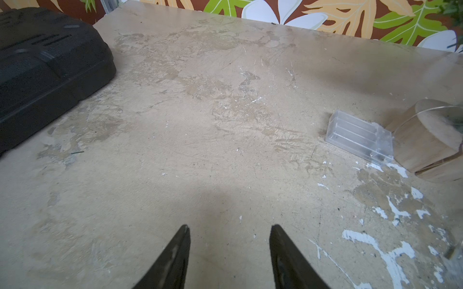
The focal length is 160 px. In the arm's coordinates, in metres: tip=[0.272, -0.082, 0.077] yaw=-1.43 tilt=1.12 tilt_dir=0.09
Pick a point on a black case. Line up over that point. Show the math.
Black case: pixel (57, 64)
Spot straight below the gripper: (223, 249)
Error right in the image ≈ -0.198 m
Error up in the image ≈ 0.162 m
Image right, in the arm's axes = (cos(yaw), sin(yaw)) = (cos(-1.43), sin(-1.43)) = (0.140, -0.990)
Image up, in the arm's axes = (-sin(yaw), cos(yaw)) = (0.990, 0.140)
Move = error right × image right + error up × image up = -0.198 × (0.140, -0.990) + 0.162 × (0.990, 0.140) = (0.133, 0.219) m
Target = tip + move = (0.272, -0.082) + (0.133, 0.219) = (0.405, 0.137) m
Length of the move = √(0.133² + 0.219²) = 0.256 m
Lined up before moving (within 0.02 m)? 0.256 ≥ 0.02, so no
